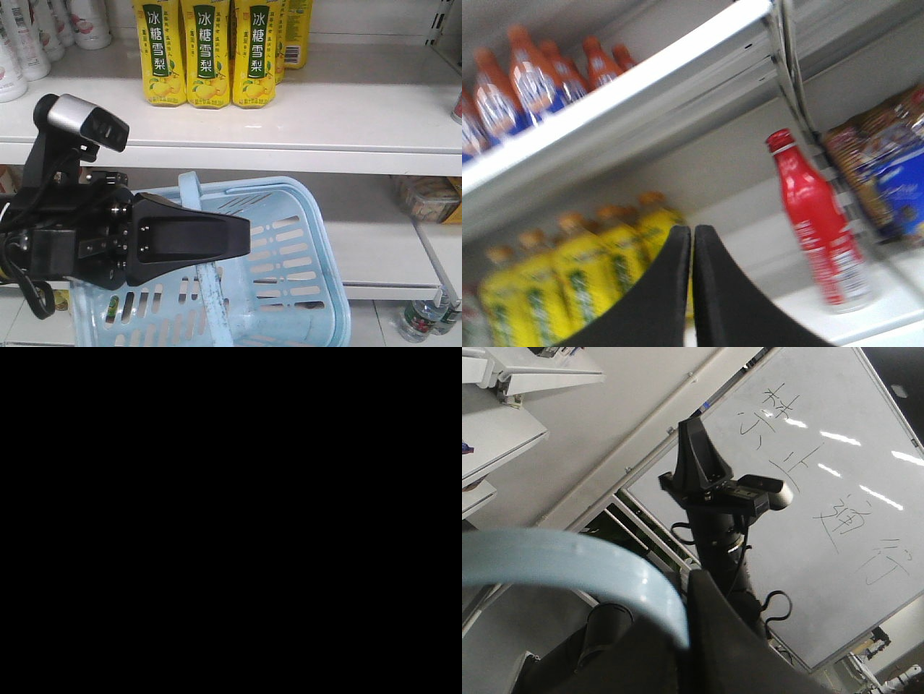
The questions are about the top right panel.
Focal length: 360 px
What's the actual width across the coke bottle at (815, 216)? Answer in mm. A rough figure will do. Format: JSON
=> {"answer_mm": 51}
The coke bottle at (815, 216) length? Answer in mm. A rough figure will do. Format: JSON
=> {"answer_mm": 180}
